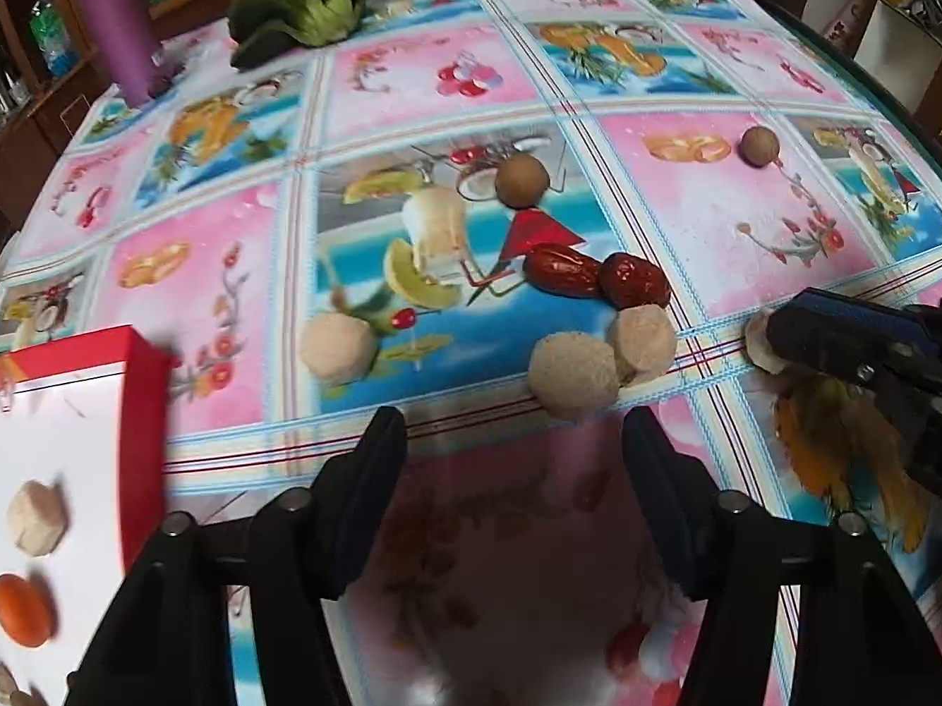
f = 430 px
Prompt: Determine the physical width of the brown round fruit at 522,178. Use cm. Roughly is fine.
Response: I'd say 2 cm.

Prompt: Estimate the camera's range to the brown round fruit at 522,178. Use cm. Roughly is fine.
Response: Approximately 16 cm.

